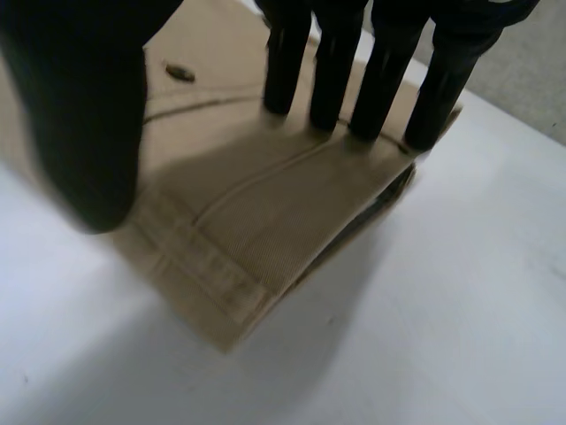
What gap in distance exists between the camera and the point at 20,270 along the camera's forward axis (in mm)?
123

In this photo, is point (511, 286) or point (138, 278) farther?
point (511, 286)

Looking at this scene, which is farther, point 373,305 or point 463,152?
point 463,152

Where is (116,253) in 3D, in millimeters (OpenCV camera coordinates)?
(-66, 18, 140)

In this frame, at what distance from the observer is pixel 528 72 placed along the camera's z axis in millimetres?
513

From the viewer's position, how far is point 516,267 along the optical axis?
232 millimetres

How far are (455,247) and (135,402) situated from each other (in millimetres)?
201

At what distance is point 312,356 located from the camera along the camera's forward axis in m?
0.138

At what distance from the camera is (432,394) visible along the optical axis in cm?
14.4

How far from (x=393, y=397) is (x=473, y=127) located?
1.264 feet

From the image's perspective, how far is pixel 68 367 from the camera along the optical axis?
0.108 m

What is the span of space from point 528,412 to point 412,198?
0.448 feet

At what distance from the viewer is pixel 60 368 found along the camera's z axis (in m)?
0.107

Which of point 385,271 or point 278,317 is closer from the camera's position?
point 278,317

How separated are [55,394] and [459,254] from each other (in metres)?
0.217

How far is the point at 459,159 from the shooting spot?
1.078 ft

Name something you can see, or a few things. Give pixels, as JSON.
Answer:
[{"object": "shorts", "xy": [230, 204]}]

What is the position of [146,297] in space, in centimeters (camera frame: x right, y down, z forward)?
(-5.1, 3.4, 13.2)
